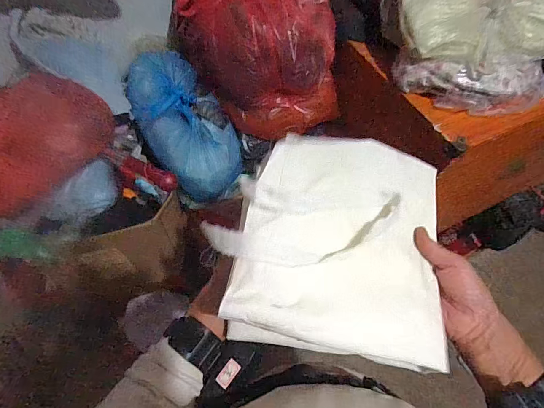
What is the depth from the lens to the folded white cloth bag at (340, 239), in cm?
34.3
